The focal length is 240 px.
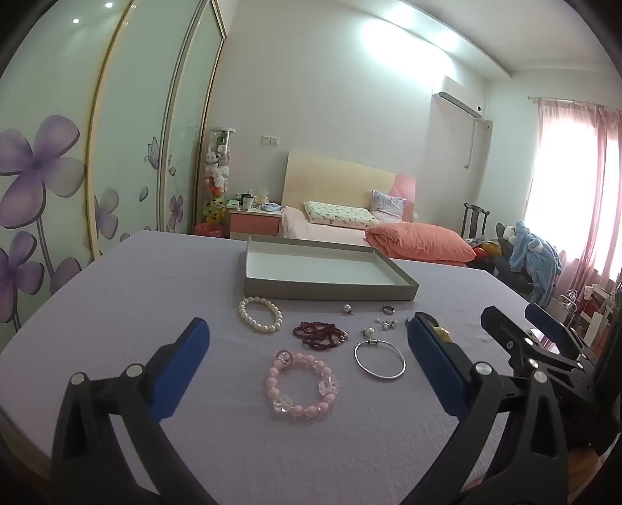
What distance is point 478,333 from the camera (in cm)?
35.2

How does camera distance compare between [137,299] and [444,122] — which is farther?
[444,122]

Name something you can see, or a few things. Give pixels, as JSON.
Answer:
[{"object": "pink bead bracelet", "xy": [301, 385]}]

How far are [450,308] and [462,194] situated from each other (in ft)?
10.078

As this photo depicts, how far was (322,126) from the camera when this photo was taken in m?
2.158

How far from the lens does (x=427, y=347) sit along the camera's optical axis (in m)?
0.089

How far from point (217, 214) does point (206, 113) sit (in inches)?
40.65

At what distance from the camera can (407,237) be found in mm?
1390

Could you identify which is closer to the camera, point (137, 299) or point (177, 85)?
point (137, 299)

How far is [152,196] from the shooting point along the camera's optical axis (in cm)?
123.8

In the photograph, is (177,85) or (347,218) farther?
(347,218)

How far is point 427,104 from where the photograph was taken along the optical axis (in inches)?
86.64

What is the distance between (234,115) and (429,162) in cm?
225.5

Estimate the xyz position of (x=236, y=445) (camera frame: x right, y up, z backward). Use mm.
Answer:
(-62, -163, -147)

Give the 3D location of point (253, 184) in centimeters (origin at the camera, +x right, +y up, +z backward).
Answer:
(-56.0, 68.7, -226.1)

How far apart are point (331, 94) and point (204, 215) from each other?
5.735 ft

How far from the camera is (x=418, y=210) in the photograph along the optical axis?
2.688 m

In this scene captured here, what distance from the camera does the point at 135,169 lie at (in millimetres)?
963
